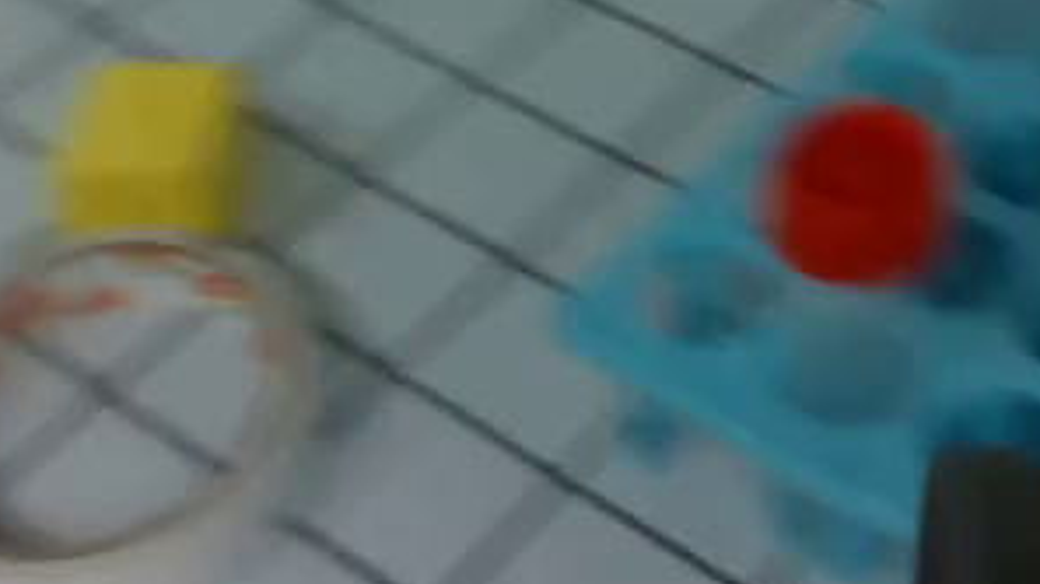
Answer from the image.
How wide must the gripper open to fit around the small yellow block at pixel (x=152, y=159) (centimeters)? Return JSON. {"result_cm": 4.2}
